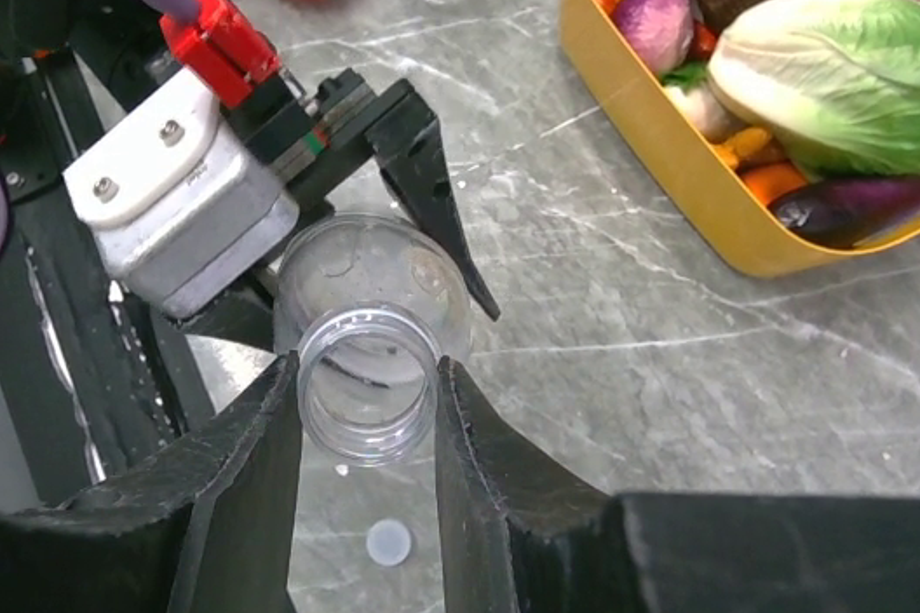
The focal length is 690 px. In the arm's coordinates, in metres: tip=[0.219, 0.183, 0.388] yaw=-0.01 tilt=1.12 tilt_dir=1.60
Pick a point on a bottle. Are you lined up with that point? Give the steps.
Bottle: pixel (373, 307)
Spot straight below the gripper: (377, 384)
Offset right in the picture ≈ 0.001 m
Offset up in the picture ≈ 0.016 m
Picture right, in the arm's axes = (cos(yaw), sin(yaw)) = (cos(-0.01), sin(-0.01)) = (1.000, -0.010)
Picture up, in the arm's axes = (-sin(yaw), cos(yaw)) = (0.010, 1.000)
Move = offset right · picture right + offset up · picture up = 0.001 · (1.000, -0.010) + 0.016 · (0.010, 1.000) = (0.001, 0.016) m
Goal = tip + move = (0.219, 0.183) + (0.001, 0.016) = (0.220, 0.199) m
Distance to move = √(0.001² + 0.016²) = 0.016 m
Lined up (within 0.02 m)? 0.016 < 0.02, so yes
